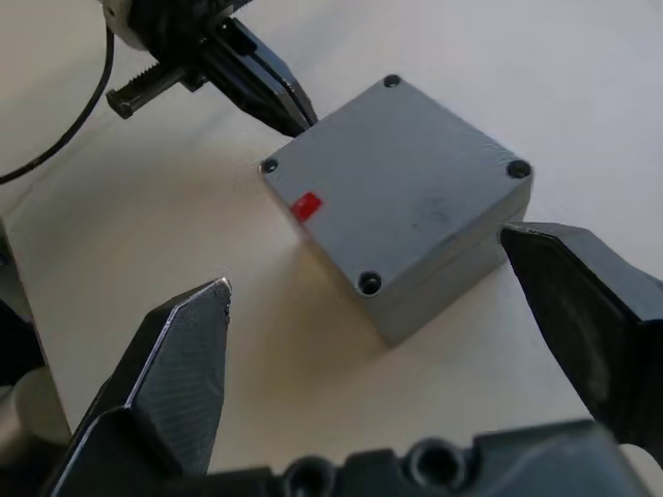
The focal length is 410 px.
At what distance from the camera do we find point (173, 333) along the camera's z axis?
75 mm

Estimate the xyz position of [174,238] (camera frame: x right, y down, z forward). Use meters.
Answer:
(-0.092, -0.004, 0.236)

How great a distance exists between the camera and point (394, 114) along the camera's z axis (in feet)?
0.544

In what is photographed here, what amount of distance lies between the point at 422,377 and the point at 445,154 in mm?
90

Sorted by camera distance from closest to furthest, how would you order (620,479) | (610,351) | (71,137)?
1. (620,479)
2. (610,351)
3. (71,137)

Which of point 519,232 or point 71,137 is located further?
point 71,137

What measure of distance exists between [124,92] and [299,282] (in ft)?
0.455

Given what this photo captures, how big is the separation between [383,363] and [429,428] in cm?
3.1

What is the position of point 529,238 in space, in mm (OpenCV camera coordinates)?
(43, -2, 88)

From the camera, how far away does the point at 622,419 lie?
0.214 feet

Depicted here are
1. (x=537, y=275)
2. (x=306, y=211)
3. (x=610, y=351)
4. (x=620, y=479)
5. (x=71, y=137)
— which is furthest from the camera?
(x=71, y=137)

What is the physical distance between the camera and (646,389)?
0.201ft

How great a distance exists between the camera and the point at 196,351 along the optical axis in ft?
0.268

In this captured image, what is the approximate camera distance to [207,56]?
21.0 centimetres

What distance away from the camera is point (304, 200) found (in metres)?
0.149

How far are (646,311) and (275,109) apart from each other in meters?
0.179

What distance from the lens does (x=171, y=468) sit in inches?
2.61

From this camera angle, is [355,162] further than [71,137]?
No

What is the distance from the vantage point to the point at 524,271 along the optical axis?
93 millimetres

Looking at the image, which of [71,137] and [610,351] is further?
[71,137]

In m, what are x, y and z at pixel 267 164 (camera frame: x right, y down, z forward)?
(-0.026, -0.033, 0.162)

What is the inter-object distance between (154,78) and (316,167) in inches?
4.86

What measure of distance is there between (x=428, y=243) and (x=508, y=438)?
89 millimetres
